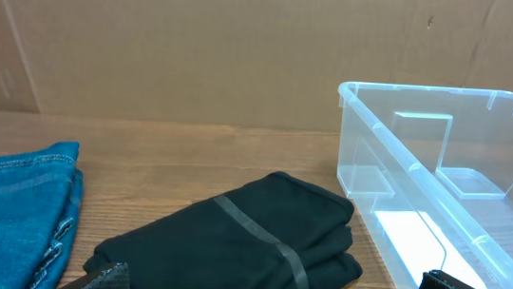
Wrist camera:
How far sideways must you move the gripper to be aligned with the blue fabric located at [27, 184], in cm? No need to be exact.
For the blue fabric located at [27, 184]: 27 cm left.
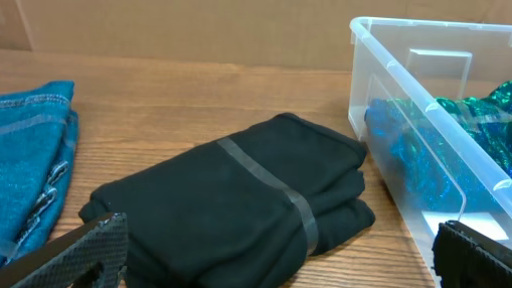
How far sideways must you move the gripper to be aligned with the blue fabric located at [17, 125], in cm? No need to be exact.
For the blue fabric located at [17, 125]: 27 cm left.
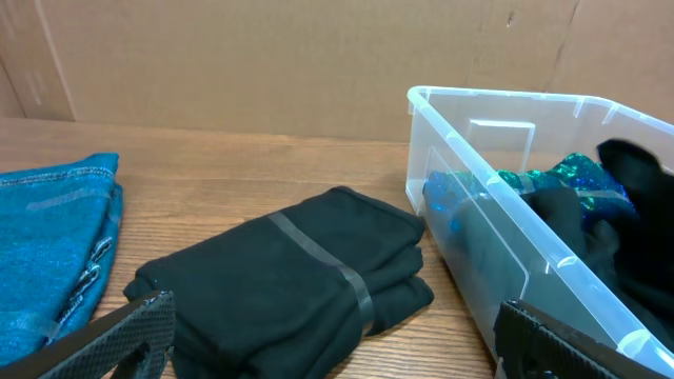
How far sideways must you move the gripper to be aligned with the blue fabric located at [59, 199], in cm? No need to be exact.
For the blue fabric located at [59, 199]: 27 cm left.
